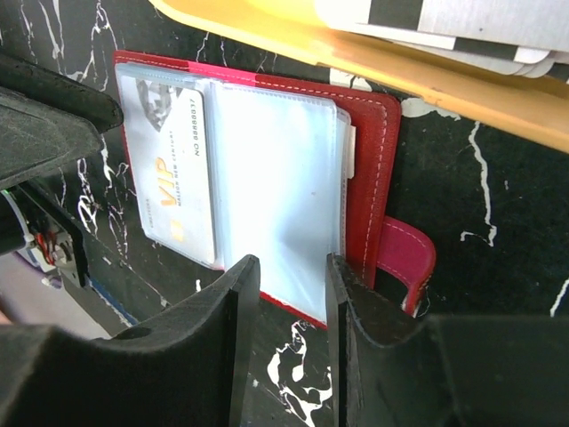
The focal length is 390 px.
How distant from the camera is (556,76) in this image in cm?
7.5

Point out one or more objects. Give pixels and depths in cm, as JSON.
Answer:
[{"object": "VIP card", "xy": [168, 187], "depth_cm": 19.7}]

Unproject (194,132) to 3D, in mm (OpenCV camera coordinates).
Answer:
(-38, -35, 169)

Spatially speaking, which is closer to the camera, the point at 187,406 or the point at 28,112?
the point at 187,406

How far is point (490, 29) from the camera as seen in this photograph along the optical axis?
0.07m

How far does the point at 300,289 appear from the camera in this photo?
0.17m

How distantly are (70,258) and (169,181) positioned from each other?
232mm

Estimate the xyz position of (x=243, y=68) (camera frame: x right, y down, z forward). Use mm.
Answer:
(-16, -57, 155)

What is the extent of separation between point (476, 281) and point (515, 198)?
1.23 inches

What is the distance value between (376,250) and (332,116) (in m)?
0.05

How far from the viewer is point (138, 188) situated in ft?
0.71

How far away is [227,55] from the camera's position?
0.16 metres

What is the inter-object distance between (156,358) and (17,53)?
32.0 centimetres

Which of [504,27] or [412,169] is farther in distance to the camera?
[412,169]

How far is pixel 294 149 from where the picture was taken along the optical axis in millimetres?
142

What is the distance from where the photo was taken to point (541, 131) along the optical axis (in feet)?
0.20

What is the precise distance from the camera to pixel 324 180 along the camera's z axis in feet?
0.46
